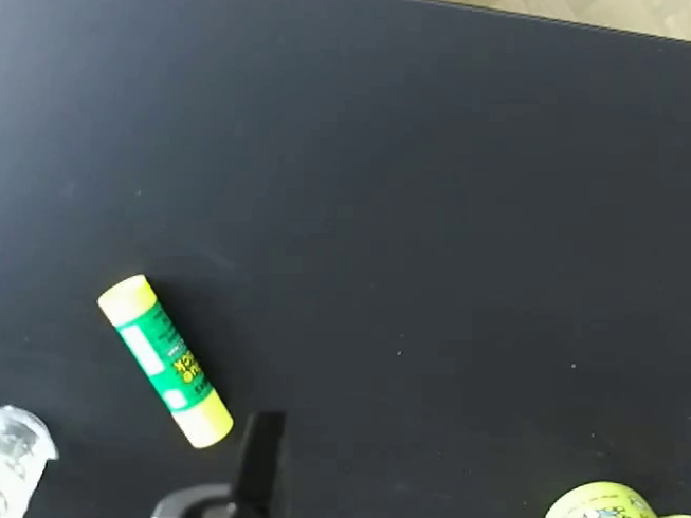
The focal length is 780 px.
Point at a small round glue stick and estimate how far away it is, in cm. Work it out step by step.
Location: (129, 304)
Opposite edges: (117, 284), (216, 442)
Apparent span = √((216 - 117)² + (442 - 284)²) = 186 px
True span ≈ 11.7 cm
Distance from the camera = focal length × true span / apparent span = 780 × 11.7 / 186 = 49.1 cm
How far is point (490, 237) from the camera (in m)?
0.486
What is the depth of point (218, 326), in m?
0.497
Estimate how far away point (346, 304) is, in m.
0.497
